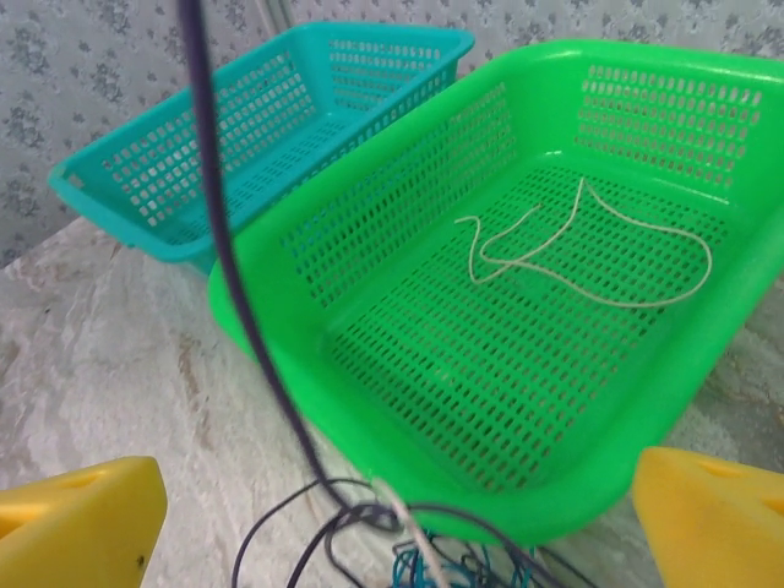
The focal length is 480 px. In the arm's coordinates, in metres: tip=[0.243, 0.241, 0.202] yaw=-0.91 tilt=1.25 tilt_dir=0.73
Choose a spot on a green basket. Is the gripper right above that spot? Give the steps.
Green basket: at (392, 201)
Spot straight below the gripper: below the picture
Error right in the picture ≈ -0.026 m
Error up in the picture ≈ 0.279 m
Picture right, in the arm's axes = (cos(yaw), sin(yaw)) = (cos(-0.91), sin(-0.91)) = (0.614, -0.790)
Picture up, in the arm's axes = (-sin(yaw), cos(yaw)) = (0.790, 0.614)
Move = error right × picture right + error up × picture up = -0.026 × (0.614, -0.790) + 0.279 × (0.790, 0.614) = (0.204, 0.192) m
Goal = tip + move = (0.243, 0.241) + (0.204, 0.192) = (0.447, 0.433) m
Length of the move = √(0.204² + 0.192²) = 0.280 m
Lined up (within 0.02 m)? 0.280 ≥ 0.02, so no
